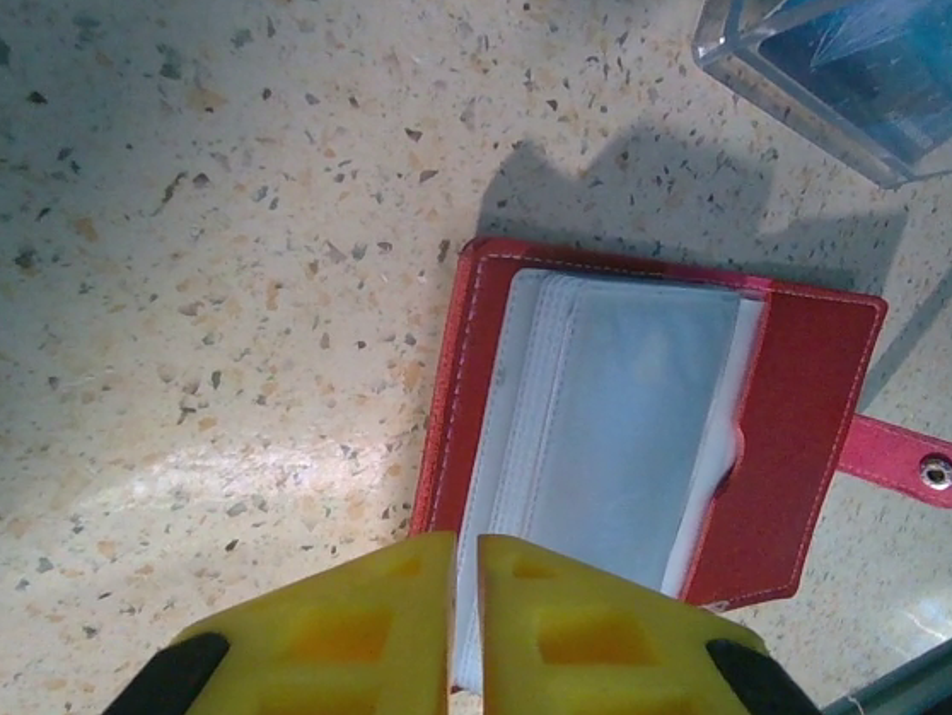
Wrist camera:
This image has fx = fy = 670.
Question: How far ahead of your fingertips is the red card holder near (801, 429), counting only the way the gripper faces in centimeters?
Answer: 9.8 centimeters

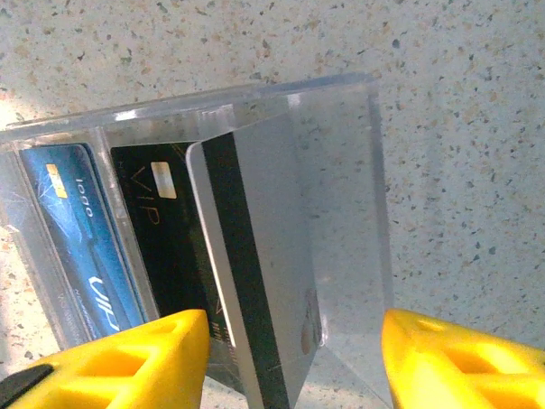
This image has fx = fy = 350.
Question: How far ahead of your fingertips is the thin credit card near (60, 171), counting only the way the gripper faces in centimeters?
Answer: 2.8 centimeters

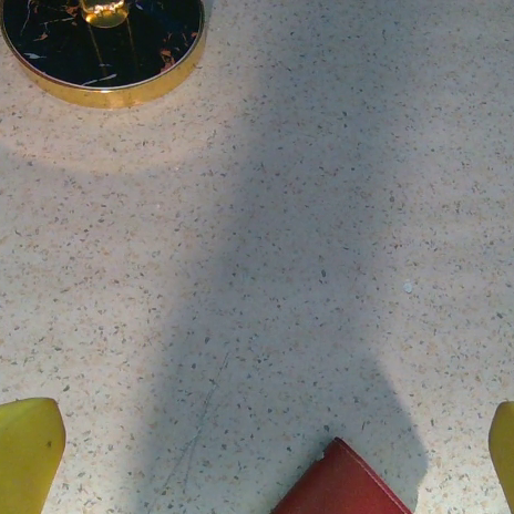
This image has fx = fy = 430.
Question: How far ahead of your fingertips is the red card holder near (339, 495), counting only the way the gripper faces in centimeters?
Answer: 9.5 centimeters

